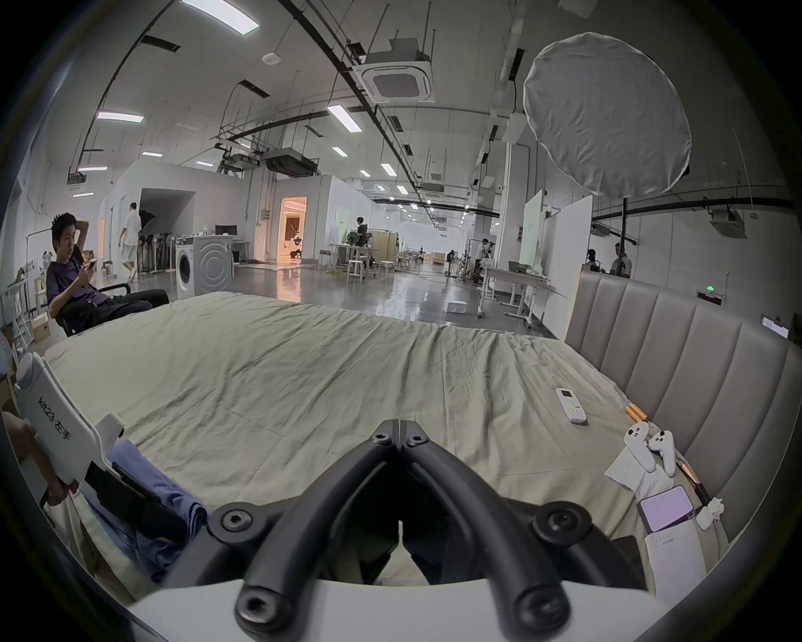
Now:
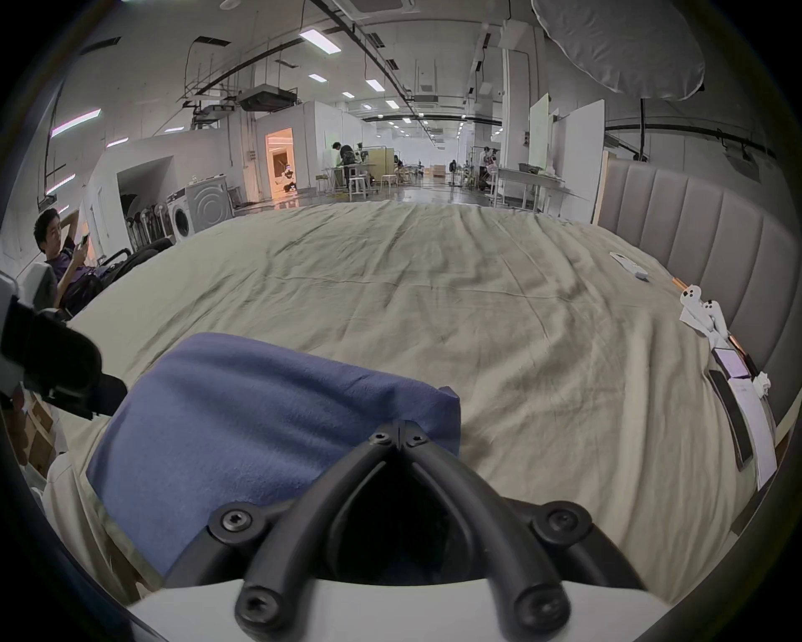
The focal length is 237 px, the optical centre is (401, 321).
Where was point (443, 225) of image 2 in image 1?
[387, 361]
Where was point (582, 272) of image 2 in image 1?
[497, 431]
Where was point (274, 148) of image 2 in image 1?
[288, 211]
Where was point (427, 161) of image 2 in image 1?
[429, 247]
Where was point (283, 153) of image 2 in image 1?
[296, 218]
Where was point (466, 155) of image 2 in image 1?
[465, 245]
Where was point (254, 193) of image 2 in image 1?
[261, 252]
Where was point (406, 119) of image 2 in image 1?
[413, 205]
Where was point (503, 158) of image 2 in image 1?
[497, 253]
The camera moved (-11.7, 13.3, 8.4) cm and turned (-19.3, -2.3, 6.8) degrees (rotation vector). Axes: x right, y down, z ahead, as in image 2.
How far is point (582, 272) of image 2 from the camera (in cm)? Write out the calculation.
In image 1: (497, 431)
Lens distortion: too large to triangulate
Estimated depth ≈ 34.4 cm
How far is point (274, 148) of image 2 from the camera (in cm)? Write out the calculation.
In image 1: (288, 211)
Lens distortion: too large to triangulate
Estimated depth ≈ 537.7 cm
